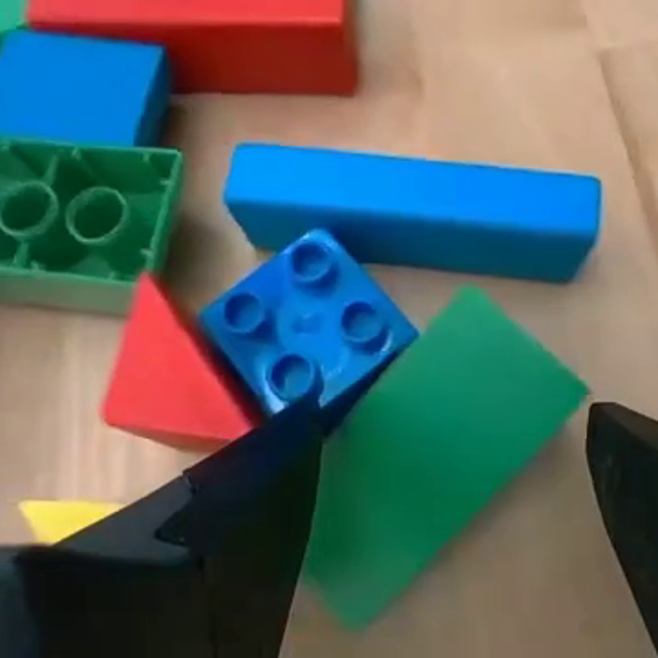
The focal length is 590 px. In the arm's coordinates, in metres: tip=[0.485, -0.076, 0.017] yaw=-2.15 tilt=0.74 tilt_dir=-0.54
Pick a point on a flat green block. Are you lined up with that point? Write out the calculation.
Flat green block: at (445, 450)
Going straight down, the gripper lands at: (456, 438)
Gap right in the image: about -0.002 m
Gap up in the image: about -0.002 m
Image right, in the arm's axes = (cos(yaw), sin(yaw)) = (cos(-2.15), sin(-2.15)) = (-0.547, -0.837)
Image up, in the arm's axes = (-sin(yaw), cos(yaw)) = (0.837, -0.547)
Move = gap right * image right + gap up * image up = -0.002 * (-0.547, -0.837) + (-0.002) * (0.837, -0.547) = (-0.001, 0.003) m
Goal = tip + move = (0.485, -0.076) + (-0.001, 0.003) = (0.484, -0.073) m
Distance to move = sqrt((-0.001)^2 + 0.003^2) = 0.003 m
Lined up (within 0.02 m)? 0.003 < 0.02, so yes
